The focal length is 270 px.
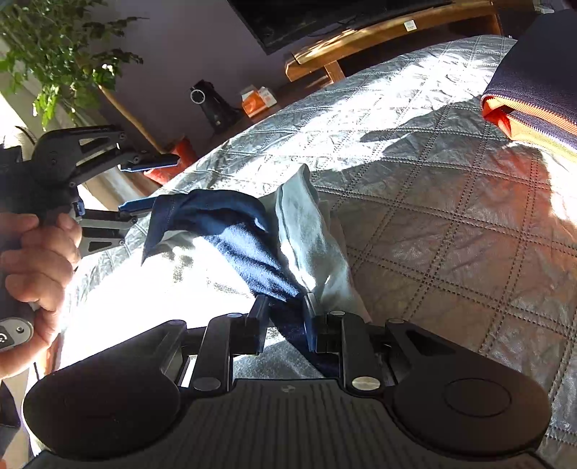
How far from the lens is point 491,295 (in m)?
0.114

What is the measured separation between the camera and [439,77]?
0.267 meters

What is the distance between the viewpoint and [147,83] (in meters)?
0.855

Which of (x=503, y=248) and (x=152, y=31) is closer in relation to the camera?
(x=503, y=248)

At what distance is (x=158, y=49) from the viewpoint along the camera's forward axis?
0.769 meters

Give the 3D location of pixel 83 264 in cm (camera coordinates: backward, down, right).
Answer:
(-63.3, 6.6, -61.1)

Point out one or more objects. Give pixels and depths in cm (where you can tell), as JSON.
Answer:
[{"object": "pale blue-grey garment", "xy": [309, 237], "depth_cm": 14.5}, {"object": "navy band", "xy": [230, 216]}, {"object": "leafy plant", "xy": [54, 54]}, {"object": "quilted silver bedspread", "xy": [450, 235], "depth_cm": 15.0}]

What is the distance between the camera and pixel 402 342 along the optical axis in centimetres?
7.3

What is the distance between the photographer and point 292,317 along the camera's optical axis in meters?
0.142

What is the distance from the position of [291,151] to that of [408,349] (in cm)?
29.8

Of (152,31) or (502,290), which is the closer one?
(502,290)

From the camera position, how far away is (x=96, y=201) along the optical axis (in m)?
1.040

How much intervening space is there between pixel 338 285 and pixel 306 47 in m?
0.996

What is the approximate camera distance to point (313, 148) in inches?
11.97

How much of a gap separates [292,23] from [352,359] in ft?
3.422

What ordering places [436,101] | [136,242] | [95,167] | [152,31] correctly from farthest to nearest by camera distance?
1. [152,31]
2. [136,242]
3. [436,101]
4. [95,167]

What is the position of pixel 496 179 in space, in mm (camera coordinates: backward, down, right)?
(-150, -46, 152)

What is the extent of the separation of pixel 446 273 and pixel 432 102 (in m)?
0.217
